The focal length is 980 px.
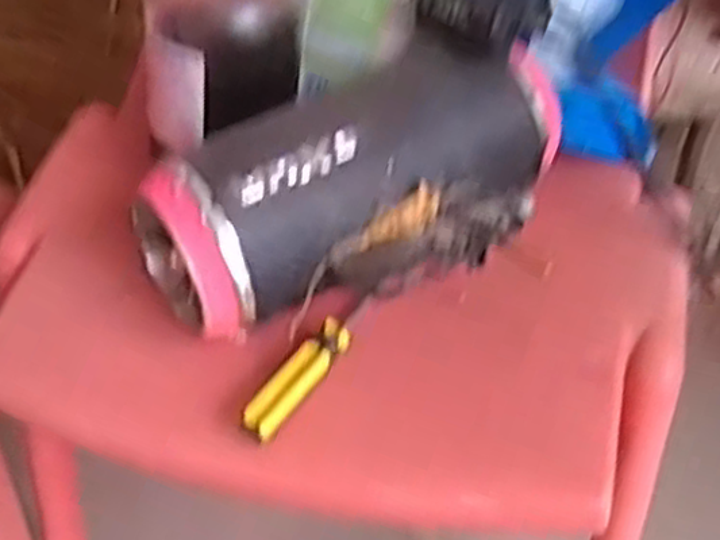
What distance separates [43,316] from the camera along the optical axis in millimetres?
465

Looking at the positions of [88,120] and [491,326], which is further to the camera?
[88,120]

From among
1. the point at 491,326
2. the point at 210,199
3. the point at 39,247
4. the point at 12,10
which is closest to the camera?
the point at 210,199

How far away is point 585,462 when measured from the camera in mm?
407

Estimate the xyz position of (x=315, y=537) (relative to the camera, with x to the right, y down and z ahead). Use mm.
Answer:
(-32, 195, 710)

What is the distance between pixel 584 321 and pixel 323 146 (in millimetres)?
142

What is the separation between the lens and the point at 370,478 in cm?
41.8

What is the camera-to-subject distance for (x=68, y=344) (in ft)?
1.496

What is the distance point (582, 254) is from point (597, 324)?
0.039 m

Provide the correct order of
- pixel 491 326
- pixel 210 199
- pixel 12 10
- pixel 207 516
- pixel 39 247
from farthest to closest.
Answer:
pixel 12 10, pixel 207 516, pixel 39 247, pixel 491 326, pixel 210 199

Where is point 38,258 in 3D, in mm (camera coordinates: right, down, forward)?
(-161, -6, 485)

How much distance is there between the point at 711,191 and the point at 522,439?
0.268 m

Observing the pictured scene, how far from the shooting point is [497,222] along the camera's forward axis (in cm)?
44.1

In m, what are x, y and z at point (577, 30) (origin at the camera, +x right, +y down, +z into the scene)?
(0.108, -0.119, 0.490)

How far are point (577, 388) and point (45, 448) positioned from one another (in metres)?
0.324

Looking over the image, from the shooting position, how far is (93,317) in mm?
464

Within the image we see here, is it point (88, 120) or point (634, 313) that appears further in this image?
point (88, 120)

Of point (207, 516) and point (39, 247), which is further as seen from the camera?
point (207, 516)

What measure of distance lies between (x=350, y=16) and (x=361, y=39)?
0.013 meters

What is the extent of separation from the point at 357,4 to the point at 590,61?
0.120m

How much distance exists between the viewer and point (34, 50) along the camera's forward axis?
3.286ft

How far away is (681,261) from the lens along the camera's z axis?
469 mm

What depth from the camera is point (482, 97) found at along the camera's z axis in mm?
456
